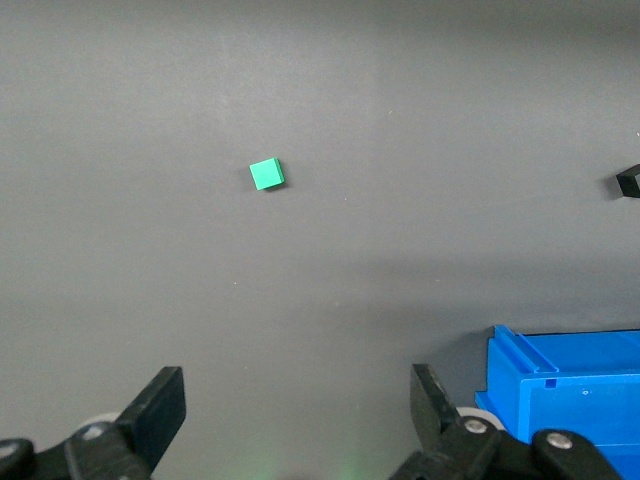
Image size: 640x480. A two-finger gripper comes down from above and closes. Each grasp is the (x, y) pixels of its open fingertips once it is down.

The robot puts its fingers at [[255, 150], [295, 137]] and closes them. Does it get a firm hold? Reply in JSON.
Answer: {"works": false, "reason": "misses"}

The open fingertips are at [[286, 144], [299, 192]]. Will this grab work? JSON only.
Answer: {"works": false, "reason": "misses"}

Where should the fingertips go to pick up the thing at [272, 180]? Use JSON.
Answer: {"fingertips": [[249, 179], [289, 167]]}

